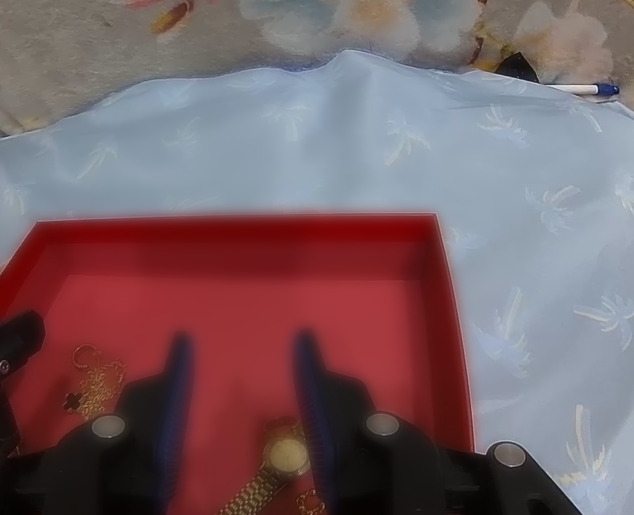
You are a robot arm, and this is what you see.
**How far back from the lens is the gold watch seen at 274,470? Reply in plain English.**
16.7 centimeters or so.

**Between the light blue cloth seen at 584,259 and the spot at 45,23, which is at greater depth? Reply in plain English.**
The spot at 45,23 sits farther back.

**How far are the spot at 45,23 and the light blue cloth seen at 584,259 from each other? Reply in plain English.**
Straight line: 51.9 centimeters.

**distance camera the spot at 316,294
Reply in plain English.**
Its depth is about 24.0 centimeters.

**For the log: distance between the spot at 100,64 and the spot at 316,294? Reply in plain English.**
About 35.2 centimeters apart.

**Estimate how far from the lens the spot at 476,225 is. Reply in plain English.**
26.7 centimeters, roughly.

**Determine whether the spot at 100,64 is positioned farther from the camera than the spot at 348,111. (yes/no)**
Yes

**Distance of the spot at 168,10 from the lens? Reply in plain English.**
It's roughly 33.9 centimeters from the lens.

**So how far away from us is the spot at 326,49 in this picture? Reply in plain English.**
It's roughly 38.3 centimeters from the lens.

